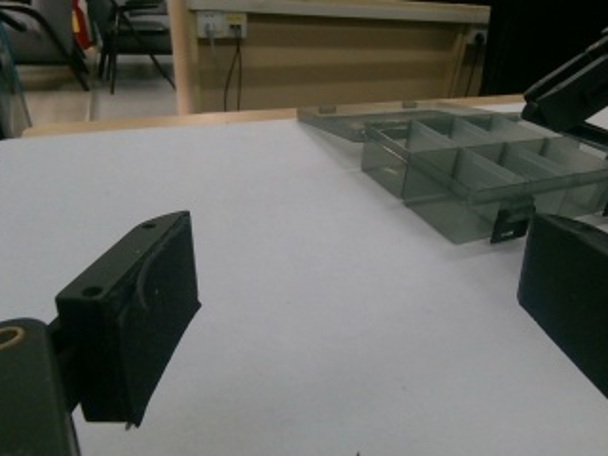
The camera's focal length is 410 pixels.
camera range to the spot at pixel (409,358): 19 cm
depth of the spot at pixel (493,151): 32 cm
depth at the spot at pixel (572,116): 22 cm
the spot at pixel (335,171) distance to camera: 35 cm
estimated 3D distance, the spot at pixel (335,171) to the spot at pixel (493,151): 13 cm
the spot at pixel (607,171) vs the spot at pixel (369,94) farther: the spot at pixel (369,94)
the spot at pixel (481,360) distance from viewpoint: 19 cm
